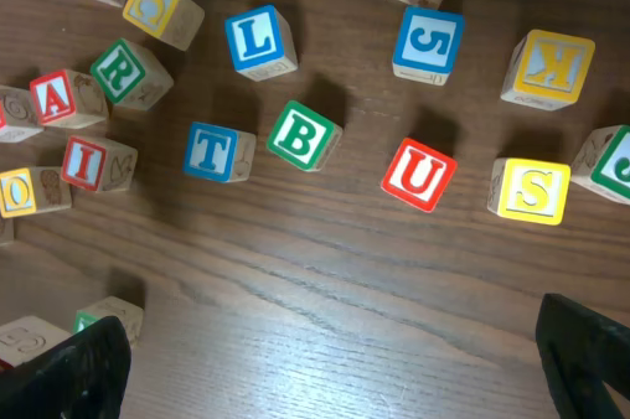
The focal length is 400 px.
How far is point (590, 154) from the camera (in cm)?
20.0
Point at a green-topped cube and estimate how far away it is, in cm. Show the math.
Location: (305, 135)
Edges: (290, 162), (317, 114)
Size in pixels = sqrt((317 - 290)**2 + (162 - 114)**2) = 55 px
Real size ~ 3.0 cm
Distance from the camera = focal length * real size / size in pixels = 400 * 3.0 / 55 = 21.8 cm
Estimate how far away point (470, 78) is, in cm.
22.7
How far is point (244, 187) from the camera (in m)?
0.26
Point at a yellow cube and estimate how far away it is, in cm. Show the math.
Location: (528, 191)
Edges: (524, 220), (533, 159)
Size in pixels = sqrt((533 - 524)**2 + (220 - 159)**2) = 62 px
Real size ~ 3.0 cm
Distance from the camera = focal length * real size / size in pixels = 400 * 3.0 / 62 = 19.4 cm
